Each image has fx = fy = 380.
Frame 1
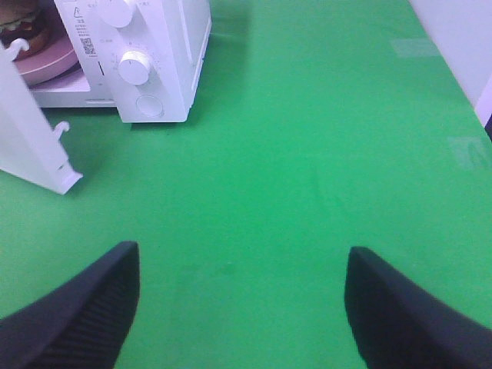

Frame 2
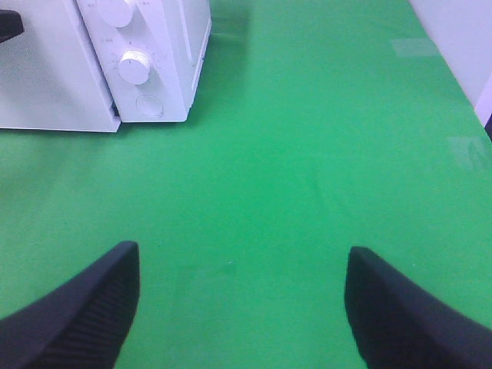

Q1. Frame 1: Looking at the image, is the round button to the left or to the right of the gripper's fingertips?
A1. left

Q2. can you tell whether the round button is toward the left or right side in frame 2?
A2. left

